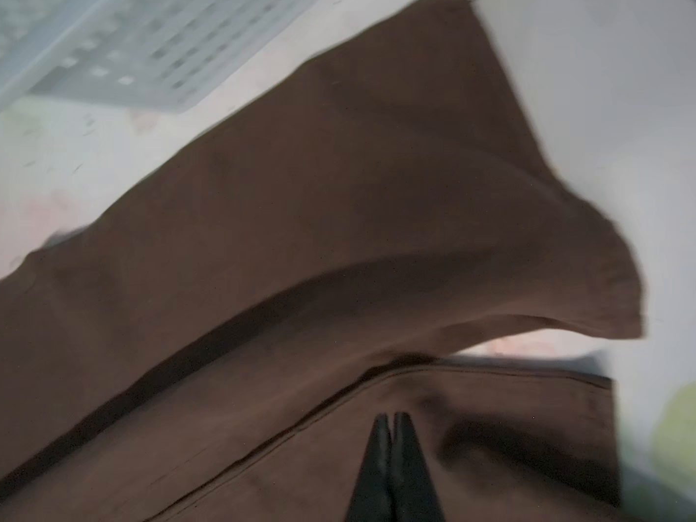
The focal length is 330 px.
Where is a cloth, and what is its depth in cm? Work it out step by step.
Location: (176, 371)
Edges: (28, 256), (630, 254)
Apparent size = √((630 − 28)² + (256 − 254)²) = 602 px
Real size ≈ 38.6 cm
Distance = focal length × real size ÷ apparent size = 330 × 38.6 ÷ 602 = 21.2 cm
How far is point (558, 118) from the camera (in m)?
0.187
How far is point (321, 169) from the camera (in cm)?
20.4
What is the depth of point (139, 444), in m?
0.199
